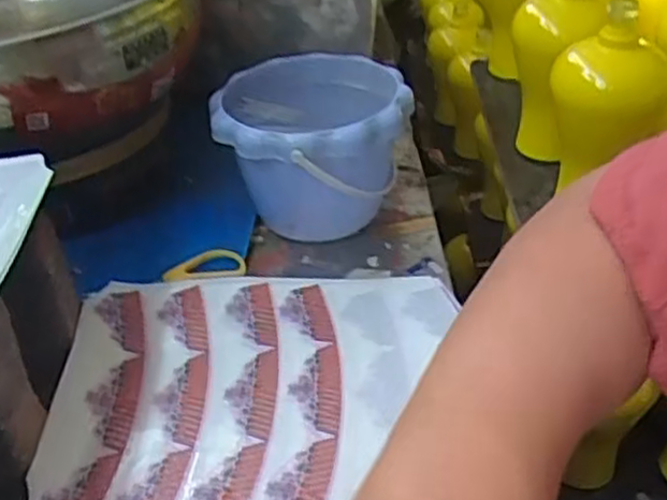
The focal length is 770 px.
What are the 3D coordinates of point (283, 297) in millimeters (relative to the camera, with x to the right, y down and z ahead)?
(-38, 36, 580)

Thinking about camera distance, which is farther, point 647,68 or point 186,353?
point 647,68

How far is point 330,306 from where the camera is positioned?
572 millimetres

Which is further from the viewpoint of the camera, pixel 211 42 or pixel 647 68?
pixel 211 42

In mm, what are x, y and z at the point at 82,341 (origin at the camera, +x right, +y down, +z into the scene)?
(-175, 64, 534)

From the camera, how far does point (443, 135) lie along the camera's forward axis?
1511 millimetres

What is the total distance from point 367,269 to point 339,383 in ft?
0.410

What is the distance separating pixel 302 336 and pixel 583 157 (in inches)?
13.51

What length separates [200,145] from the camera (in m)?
0.711

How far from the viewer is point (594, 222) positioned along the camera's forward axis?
33.8cm

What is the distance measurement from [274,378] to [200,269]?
0.425 ft

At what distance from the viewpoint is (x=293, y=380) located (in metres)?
0.514

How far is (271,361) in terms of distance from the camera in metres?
0.532

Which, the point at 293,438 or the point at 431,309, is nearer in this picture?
the point at 293,438

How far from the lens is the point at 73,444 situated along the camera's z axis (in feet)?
1.549

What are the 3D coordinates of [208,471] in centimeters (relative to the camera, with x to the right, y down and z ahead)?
(-7.4, 13.2, 45.8)

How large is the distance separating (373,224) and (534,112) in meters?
0.303

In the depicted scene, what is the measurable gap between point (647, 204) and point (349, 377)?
0.826ft

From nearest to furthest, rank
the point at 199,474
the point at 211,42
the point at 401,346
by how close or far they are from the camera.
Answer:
the point at 199,474, the point at 401,346, the point at 211,42

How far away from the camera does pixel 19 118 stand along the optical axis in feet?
1.722

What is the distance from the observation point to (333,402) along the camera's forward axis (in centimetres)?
49.4

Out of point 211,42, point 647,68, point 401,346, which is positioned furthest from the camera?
point 211,42

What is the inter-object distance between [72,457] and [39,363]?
6.1 cm
